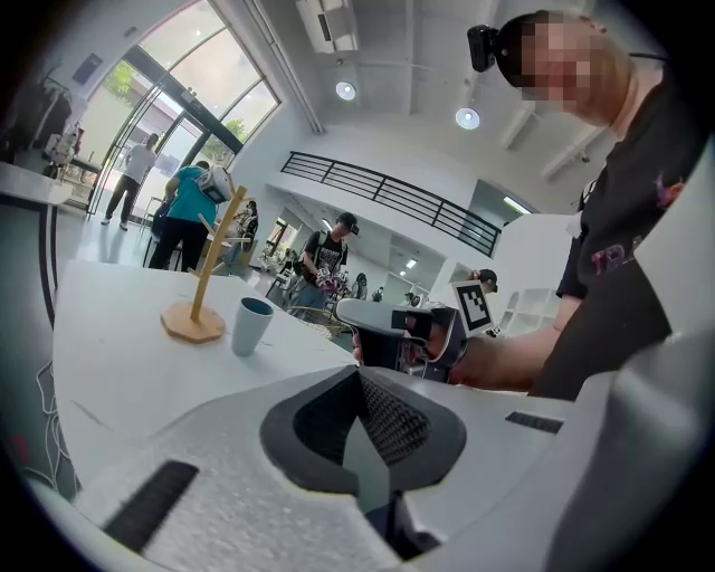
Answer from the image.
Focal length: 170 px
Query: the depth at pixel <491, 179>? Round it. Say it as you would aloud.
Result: Three hundred twenty-two centimetres.
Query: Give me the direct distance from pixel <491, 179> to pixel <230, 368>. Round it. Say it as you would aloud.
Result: Five hundred forty-nine centimetres.
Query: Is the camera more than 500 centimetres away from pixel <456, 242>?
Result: No.
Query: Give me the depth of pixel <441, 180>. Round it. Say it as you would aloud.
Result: Three hundred forty-six centimetres.
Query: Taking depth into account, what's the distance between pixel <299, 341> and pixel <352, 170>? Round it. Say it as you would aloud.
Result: Four hundred fifty-two centimetres.
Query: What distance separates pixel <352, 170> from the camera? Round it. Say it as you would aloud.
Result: Three hundred eighty-three centimetres.
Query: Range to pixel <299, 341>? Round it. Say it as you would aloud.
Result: Fifty-three centimetres.
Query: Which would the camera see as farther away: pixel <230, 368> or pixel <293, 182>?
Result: Pixel <293, 182>.
